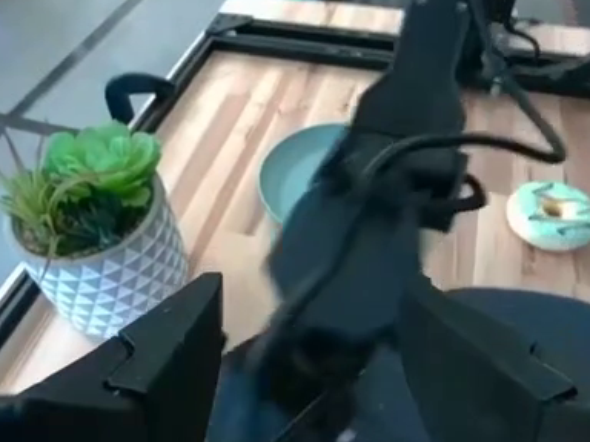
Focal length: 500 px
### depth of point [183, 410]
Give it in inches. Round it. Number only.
3

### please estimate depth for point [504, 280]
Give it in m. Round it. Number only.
0.49

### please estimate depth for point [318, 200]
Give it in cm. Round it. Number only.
22

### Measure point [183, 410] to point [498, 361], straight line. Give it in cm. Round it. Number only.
5

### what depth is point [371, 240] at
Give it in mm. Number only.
211

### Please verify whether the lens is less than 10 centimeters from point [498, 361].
yes

